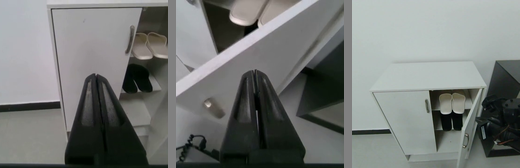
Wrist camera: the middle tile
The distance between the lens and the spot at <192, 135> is 88.4 centimeters.
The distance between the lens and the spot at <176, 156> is 85.8 centimeters.
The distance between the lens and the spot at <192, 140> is 88.6 centimeters.
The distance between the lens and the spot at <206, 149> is 87.9 centimeters.
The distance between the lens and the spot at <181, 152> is 85.3 centimeters.
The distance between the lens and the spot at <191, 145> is 88.0 centimeters.
